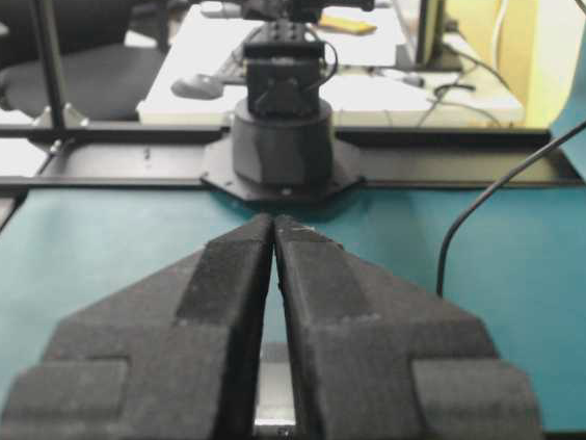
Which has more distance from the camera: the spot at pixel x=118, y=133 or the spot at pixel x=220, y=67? spot at pixel x=220, y=67
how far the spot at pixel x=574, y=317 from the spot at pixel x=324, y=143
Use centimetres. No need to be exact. 29
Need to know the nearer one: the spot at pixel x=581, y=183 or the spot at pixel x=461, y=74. spot at pixel x=581, y=183
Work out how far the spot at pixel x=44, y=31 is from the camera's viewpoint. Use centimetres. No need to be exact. 81
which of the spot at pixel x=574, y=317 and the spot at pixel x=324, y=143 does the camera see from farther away spot at pixel x=324, y=143
